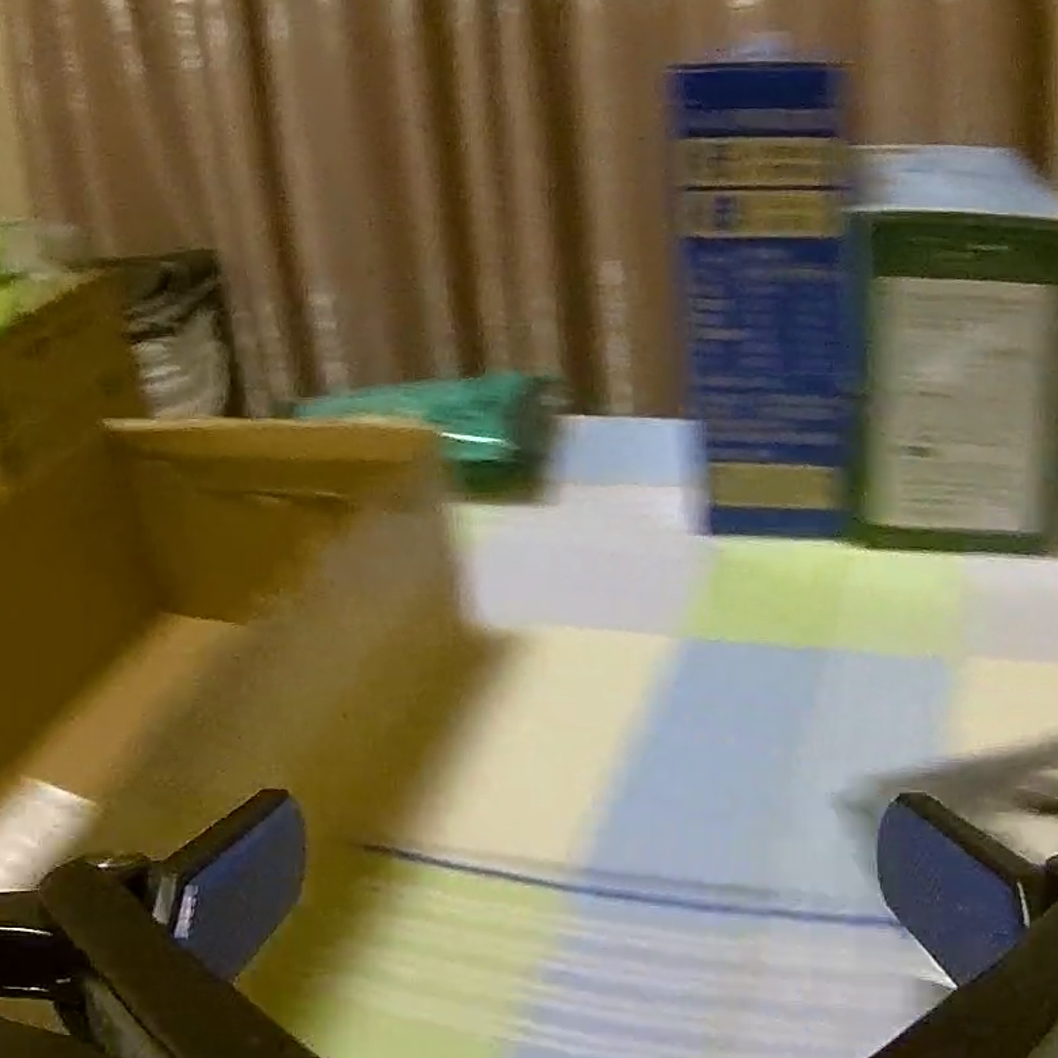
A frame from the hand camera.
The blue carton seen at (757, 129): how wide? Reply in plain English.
It measures about 9.0 cm.
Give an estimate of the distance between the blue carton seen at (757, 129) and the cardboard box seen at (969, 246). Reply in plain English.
That's roughly 12.4 cm.
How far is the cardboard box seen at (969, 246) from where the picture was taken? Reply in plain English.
Maybe 47.8 cm.
